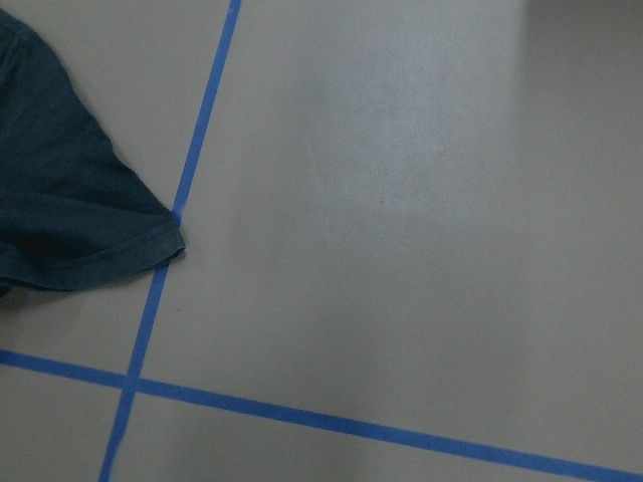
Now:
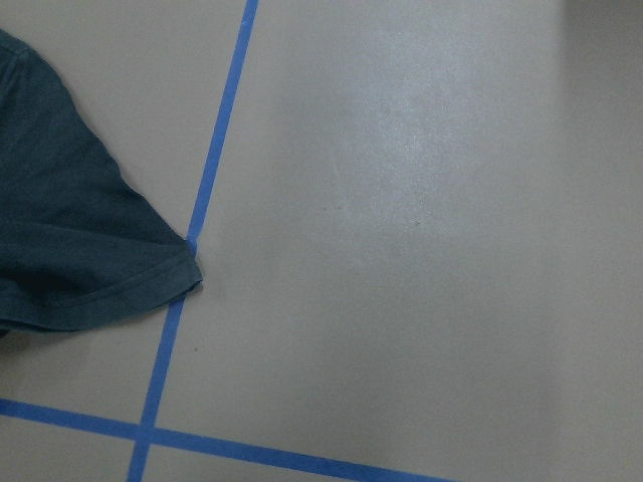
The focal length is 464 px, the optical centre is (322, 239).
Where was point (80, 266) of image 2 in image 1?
[75, 232]
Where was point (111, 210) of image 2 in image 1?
[103, 182]
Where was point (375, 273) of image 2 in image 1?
[341, 245]
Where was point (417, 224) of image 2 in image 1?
[381, 202]
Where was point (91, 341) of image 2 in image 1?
[84, 301]
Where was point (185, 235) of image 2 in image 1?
[171, 207]
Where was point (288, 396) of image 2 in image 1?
[260, 352]
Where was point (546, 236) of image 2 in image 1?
[497, 215]
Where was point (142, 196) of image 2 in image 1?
[132, 170]
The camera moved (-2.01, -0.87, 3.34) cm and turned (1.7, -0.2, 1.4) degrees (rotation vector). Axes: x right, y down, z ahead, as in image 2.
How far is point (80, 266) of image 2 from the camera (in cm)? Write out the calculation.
In image 1: (75, 232)
Lens distortion: small
Corrected for the turn = (75, 232) rotated by (-1.7, 0.2, -1.4) degrees = (77, 252)
Disparity in y = 252 - 266 = -14 px
Pixels from centre = 252 - 239 = 13 px
Depth = (focal length · move down - pixels from centre · move ahead) / disparity = (464 · (-0.87) - 13 · 3.34) / (-14) = (-403.68 - 43.42) / (-14) = -447.1 / (-14) = 31.9 cm
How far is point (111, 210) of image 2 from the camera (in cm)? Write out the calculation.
In image 1: (103, 182)
Lens distortion: small
Corrected for the turn = (103, 182) rotated by (-1.7, 0.2, -1.4) degrees = (104, 201)
Disparity in y = 201 - 210 = -9 px, too small to triangulate
Estimated depth ≈ 34.2 cm
